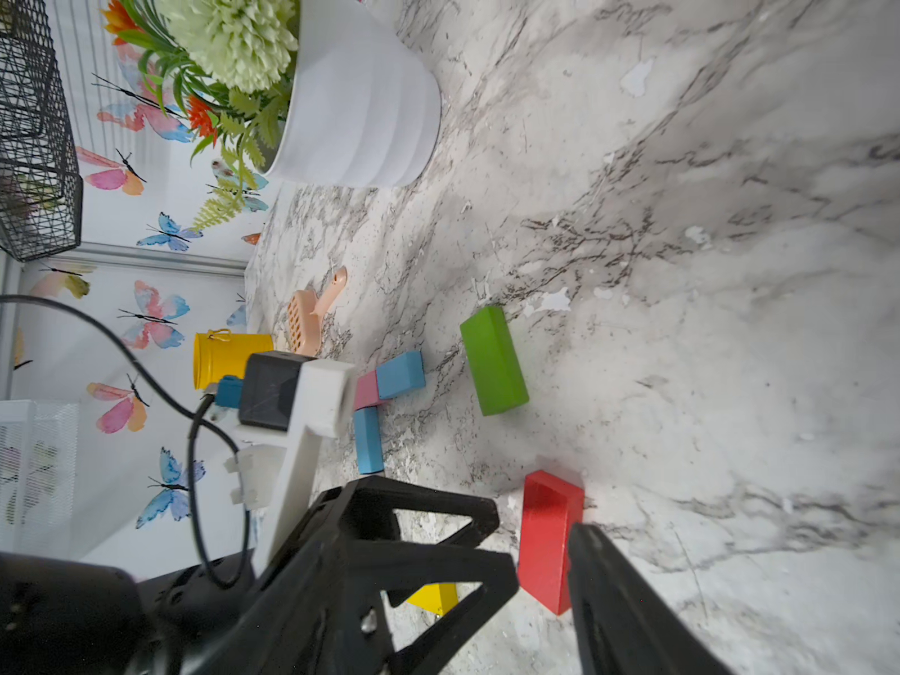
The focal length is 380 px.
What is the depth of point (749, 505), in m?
0.15
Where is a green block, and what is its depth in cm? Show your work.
Position in the image: (487, 338)
Edges: (477, 312), (507, 410)
Size in the image = √((507 − 477)² + (410 − 312)²) = 102 px
Physical size ≈ 6.1 cm
Depth = focal length × physical size / size in the image = 380 × 6.1 / 102 = 22.7 cm
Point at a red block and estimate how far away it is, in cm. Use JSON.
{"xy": [551, 495], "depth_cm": 19.8}
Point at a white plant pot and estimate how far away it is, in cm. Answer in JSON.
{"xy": [363, 118], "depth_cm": 25.4}
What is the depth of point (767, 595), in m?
0.14
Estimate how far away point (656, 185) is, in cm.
17.4
